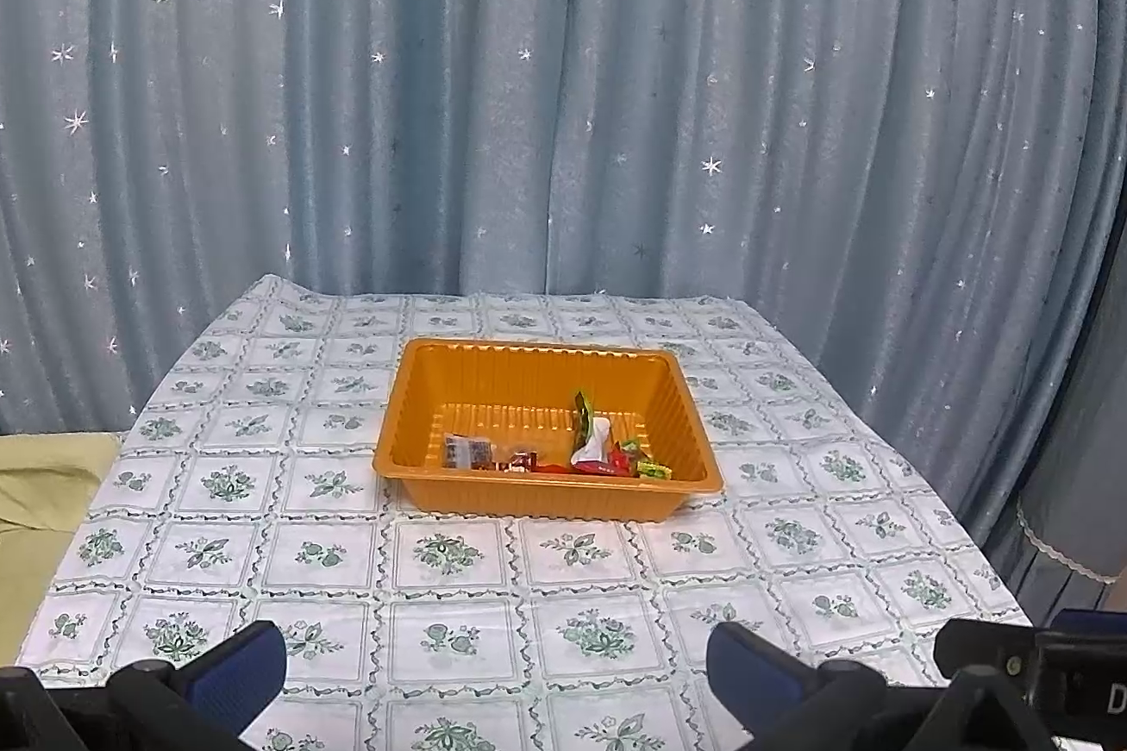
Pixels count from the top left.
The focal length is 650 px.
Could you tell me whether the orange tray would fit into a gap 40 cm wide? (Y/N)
Y

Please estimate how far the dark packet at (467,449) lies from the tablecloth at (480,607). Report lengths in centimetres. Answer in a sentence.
Going straight from the dark packet to the tablecloth covers 16.1 cm.

